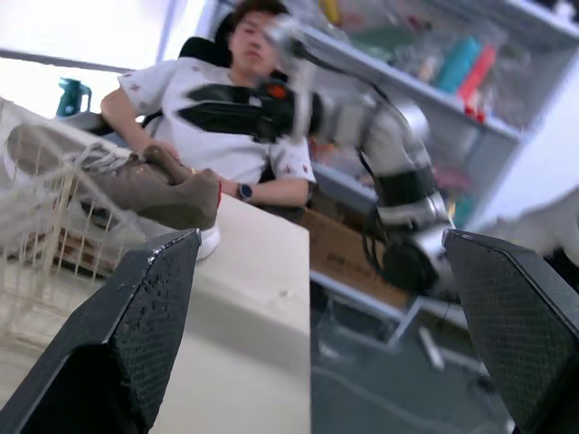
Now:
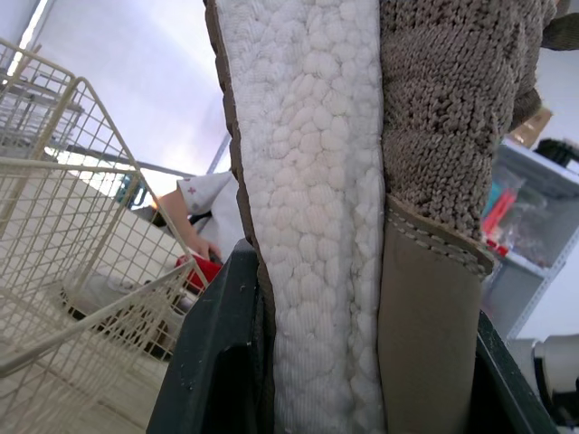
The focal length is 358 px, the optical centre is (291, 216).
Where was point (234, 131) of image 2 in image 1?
moved
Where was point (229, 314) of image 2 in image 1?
on the gripper
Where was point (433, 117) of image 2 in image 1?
moved
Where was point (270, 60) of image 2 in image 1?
out of view
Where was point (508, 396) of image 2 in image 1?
on the gripper
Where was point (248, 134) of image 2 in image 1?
moved
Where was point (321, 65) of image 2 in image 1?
out of view
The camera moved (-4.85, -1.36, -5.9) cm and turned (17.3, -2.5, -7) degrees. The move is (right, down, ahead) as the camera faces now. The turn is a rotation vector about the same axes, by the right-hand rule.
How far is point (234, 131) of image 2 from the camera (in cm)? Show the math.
In image 1: it moved, so can't triangulate
Depth by eye ≈ 7.0 cm
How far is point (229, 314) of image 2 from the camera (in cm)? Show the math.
In image 1: it moves with the camera, so can't triangulate
Depth by eye ≈ 6.0 cm
